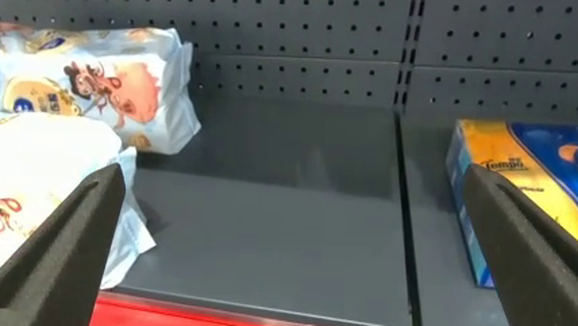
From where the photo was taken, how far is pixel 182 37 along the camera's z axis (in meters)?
0.510

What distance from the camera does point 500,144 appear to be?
0.365m

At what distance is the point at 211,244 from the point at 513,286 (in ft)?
0.879

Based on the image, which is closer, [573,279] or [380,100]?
[573,279]

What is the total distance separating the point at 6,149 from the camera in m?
0.256

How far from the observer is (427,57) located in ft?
1.600

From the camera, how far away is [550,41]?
0.465 m

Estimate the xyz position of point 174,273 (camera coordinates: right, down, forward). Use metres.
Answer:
(-0.084, 0.082, 0.317)

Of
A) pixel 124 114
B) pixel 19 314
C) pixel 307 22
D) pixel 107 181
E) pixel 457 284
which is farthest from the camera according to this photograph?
pixel 307 22

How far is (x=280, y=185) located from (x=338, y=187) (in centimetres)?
5.2

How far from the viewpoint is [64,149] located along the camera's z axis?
0.848 ft

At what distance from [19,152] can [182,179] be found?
0.551ft

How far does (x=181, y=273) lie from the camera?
318 millimetres

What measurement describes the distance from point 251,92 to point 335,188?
19.3 cm

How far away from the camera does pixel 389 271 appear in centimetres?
32.5

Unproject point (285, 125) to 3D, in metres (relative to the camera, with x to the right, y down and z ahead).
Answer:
(-0.004, -0.041, 0.488)

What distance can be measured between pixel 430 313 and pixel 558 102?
0.324 m

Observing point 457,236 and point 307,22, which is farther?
point 307,22

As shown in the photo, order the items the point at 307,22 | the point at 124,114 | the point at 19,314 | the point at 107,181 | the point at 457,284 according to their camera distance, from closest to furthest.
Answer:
1. the point at 19,314
2. the point at 107,181
3. the point at 457,284
4. the point at 124,114
5. the point at 307,22

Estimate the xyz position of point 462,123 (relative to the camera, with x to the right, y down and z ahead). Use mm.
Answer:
(147, -32, 390)

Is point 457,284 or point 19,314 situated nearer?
point 19,314

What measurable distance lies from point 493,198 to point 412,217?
26.6 centimetres

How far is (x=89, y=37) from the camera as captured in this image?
0.417 m
